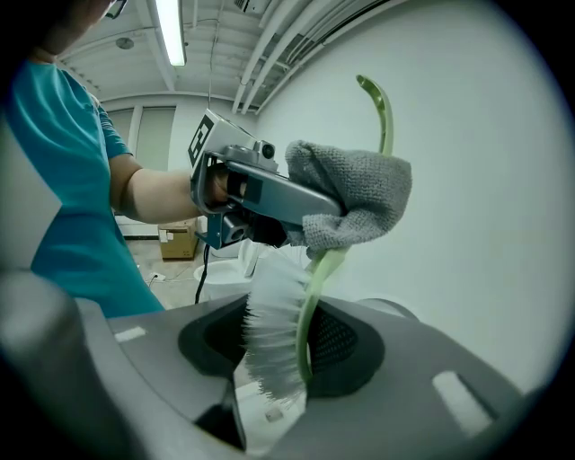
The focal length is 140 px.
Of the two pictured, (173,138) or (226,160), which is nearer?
(226,160)

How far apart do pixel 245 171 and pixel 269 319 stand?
0.380 feet

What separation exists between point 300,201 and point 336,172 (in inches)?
1.26

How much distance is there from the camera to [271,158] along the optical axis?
17.0cm

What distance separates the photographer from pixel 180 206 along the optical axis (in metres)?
0.178

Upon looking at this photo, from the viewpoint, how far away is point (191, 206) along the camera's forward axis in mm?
179

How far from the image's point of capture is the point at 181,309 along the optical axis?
0.200 feet

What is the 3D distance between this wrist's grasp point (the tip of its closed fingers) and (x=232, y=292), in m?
1.215

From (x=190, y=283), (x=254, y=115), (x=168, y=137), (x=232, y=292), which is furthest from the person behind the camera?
(x=254, y=115)

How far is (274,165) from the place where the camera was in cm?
17.9

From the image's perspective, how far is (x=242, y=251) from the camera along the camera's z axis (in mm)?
1330

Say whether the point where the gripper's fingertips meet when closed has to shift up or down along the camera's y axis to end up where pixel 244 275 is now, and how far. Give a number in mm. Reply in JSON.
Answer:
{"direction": "down", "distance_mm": 398}

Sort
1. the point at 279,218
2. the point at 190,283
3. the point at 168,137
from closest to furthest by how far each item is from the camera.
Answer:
the point at 279,218 < the point at 190,283 < the point at 168,137

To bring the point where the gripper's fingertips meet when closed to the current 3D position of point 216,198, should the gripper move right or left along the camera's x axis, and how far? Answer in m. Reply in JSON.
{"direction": "left", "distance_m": 0.068}

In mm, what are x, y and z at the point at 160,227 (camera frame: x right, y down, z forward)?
(-1683, 35, 1495)

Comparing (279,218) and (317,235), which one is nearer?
(317,235)

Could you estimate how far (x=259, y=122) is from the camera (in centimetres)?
210.9

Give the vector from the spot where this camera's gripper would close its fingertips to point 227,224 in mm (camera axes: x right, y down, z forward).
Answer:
(-56, -54, 45)

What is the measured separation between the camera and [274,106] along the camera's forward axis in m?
1.539

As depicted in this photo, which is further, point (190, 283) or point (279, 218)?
point (190, 283)

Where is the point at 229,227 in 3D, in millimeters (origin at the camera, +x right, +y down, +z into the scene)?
(-61, 3, 151)

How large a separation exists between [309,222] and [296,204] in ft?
0.057

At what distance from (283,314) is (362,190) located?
96 millimetres

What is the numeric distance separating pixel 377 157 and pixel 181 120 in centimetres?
313.3

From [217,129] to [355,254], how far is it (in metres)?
0.783

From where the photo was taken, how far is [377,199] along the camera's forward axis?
2.70 inches

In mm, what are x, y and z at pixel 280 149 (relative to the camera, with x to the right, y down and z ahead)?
(-14, -850, 1398)
